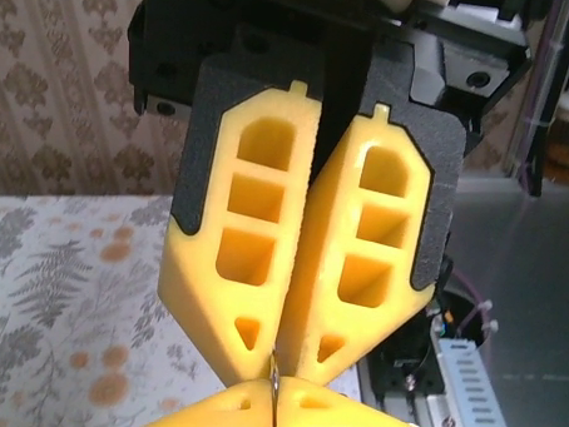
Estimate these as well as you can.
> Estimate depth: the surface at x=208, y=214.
9.5 centimetres
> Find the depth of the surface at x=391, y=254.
10.2 centimetres
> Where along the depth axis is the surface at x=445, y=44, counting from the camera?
12.7 centimetres
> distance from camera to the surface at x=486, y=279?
61.6 centimetres
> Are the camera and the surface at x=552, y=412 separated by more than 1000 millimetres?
Nope
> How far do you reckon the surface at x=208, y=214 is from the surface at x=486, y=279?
59.1 centimetres
